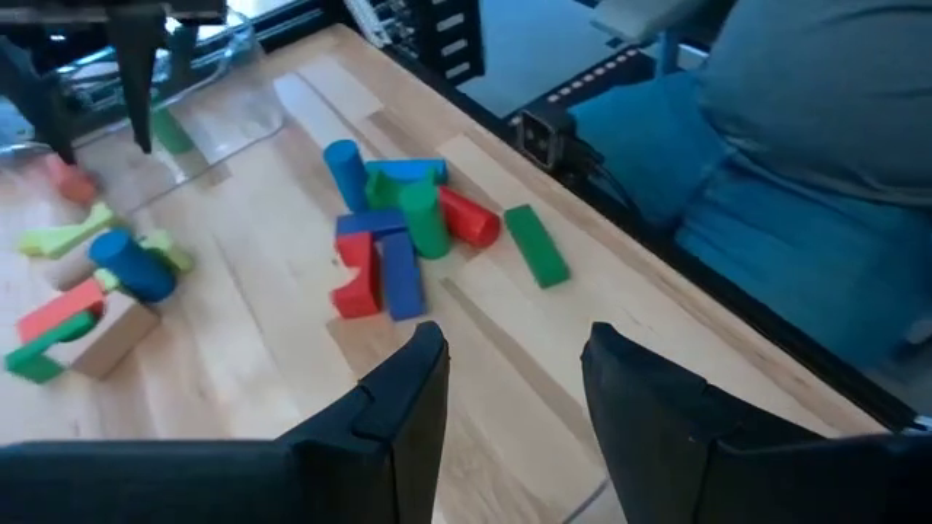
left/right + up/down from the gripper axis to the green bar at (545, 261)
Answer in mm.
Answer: In the gripper's own frame, pointing the fingers straight at the green bar at (545, 261) calls for a shift of 45 mm right and 61 mm down.
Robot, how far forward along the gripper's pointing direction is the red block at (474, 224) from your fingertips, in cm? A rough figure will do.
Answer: 26 cm or so.
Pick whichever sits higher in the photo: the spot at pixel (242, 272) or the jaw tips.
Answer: The spot at pixel (242, 272) is higher in the photo.
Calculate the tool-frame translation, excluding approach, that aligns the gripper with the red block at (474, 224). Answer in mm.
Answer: In the gripper's own frame, pointing the fingers straight at the red block at (474, 224) calls for a shift of 9 mm left and 40 mm down.
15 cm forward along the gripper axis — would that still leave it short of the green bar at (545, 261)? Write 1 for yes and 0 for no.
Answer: 1
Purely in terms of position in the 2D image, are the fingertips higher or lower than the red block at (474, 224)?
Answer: In the 2D image, the fingertips appear lower than the red block at (474, 224).
